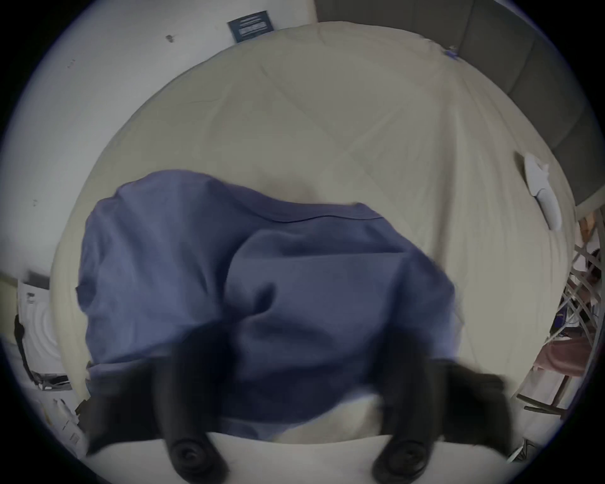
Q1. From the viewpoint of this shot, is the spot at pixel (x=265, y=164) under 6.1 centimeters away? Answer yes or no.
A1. No.

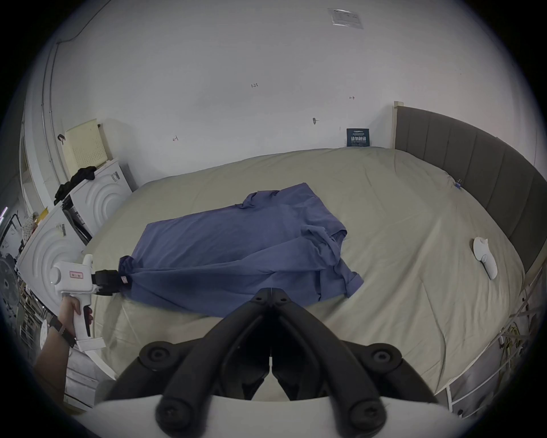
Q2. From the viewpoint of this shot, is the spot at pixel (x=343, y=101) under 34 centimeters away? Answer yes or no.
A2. No.

